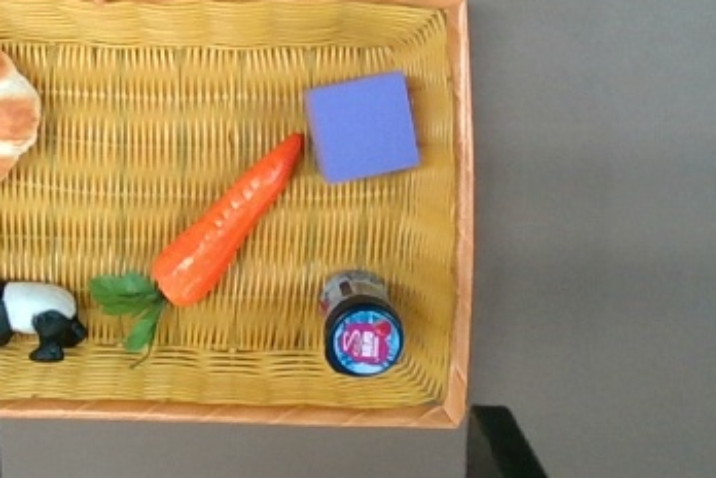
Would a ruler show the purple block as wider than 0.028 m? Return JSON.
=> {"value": true}
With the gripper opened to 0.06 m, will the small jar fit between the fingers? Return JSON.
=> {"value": true}
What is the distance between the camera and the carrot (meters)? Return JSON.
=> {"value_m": 0.530}
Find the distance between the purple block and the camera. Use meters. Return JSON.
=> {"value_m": 0.498}
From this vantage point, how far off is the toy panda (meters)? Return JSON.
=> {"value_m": 0.537}
